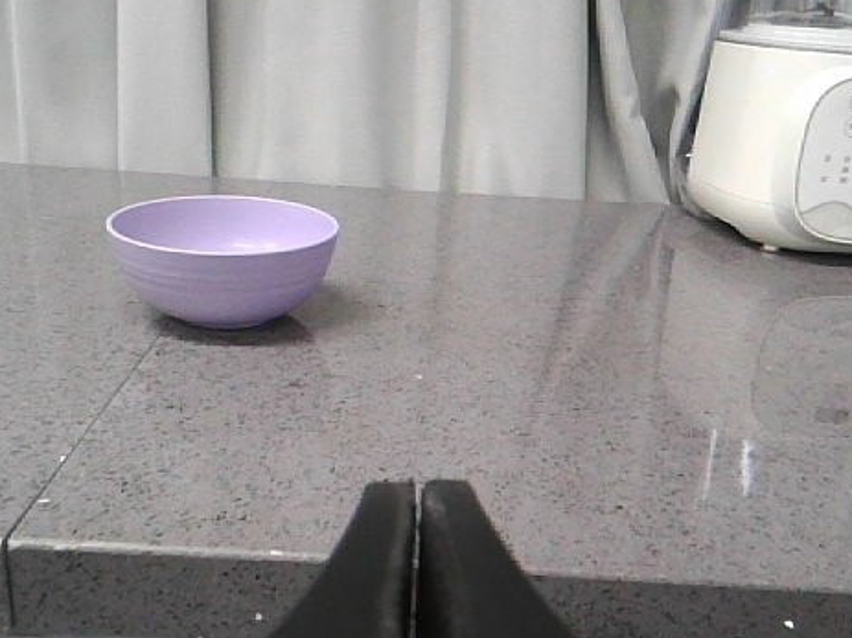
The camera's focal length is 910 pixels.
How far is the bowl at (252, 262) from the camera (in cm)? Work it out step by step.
True span ~ 11.5 cm
Endpoints: (118, 262), (328, 262)
Span in pixels = 328 - 118 = 210 px
Depth = focal length * true span / span in pixels = 910 * 11.5 / 210 = 49.8 cm
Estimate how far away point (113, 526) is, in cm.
34.4
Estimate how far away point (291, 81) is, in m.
0.910
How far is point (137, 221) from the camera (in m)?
0.561
